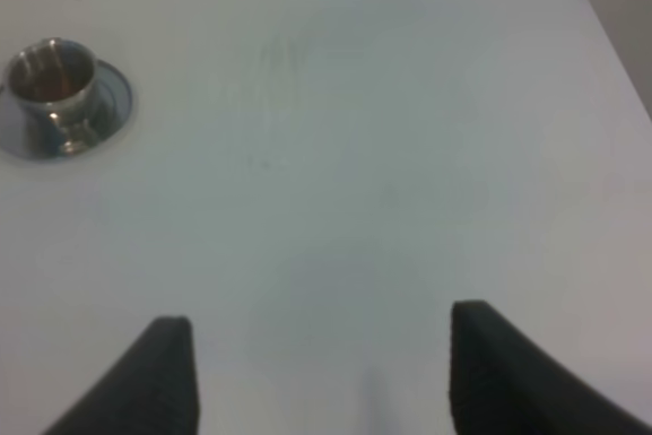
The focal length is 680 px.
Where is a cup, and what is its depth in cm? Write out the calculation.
Pixel: (50, 78)
Opposite edges: (36, 44), (87, 148)
Size in the image = √((87 - 36)² + (148 - 44)²) = 116 px
Real size ≈ 7.3 cm
Depth = focal length × real size / size in the image = 680 × 7.3 / 116 = 42.8 cm
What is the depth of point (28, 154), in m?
0.44
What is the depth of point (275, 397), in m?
0.36
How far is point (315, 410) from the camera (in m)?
0.36
